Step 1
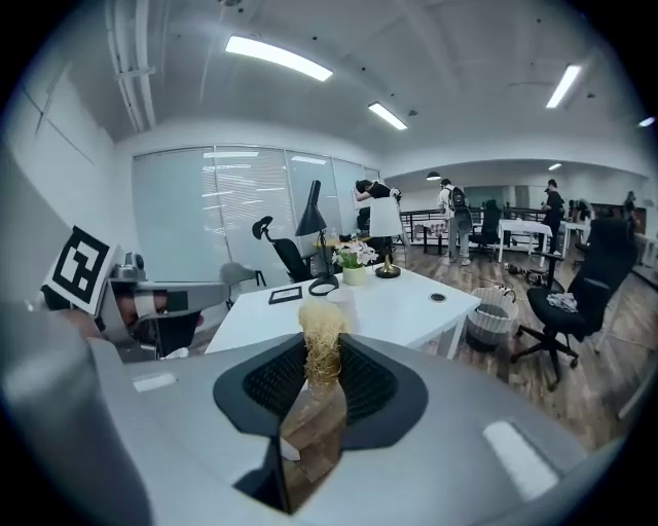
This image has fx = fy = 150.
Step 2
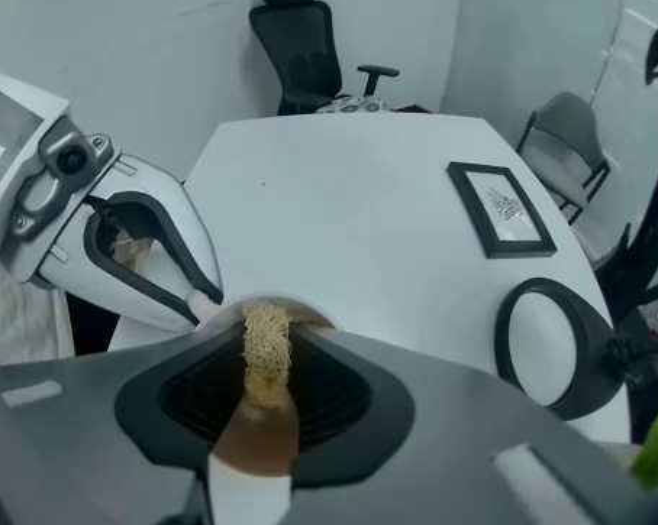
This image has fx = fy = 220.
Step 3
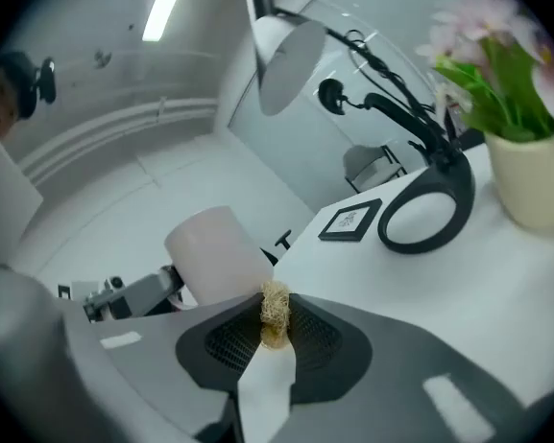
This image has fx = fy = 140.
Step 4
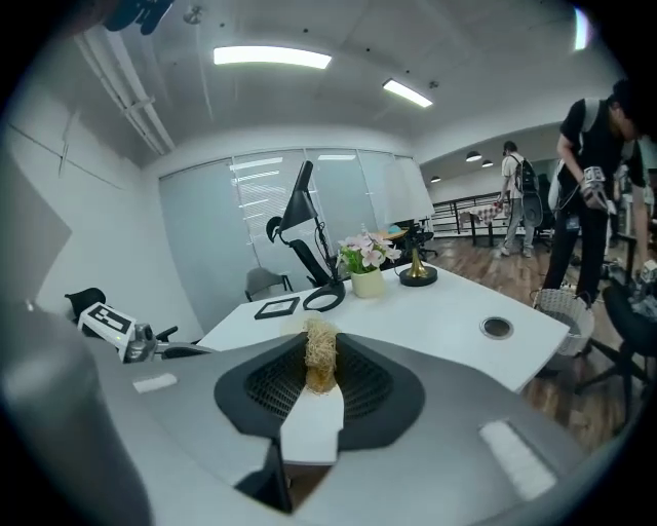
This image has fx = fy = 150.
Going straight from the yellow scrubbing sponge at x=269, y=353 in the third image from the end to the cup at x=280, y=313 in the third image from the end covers 0.02 m.
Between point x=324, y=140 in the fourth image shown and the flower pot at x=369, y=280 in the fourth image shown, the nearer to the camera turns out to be the flower pot at x=369, y=280 in the fourth image shown.
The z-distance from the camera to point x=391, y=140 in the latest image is 2.96 m.
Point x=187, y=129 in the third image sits 1.86 m from the camera.
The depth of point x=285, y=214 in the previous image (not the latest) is 2.06 m.
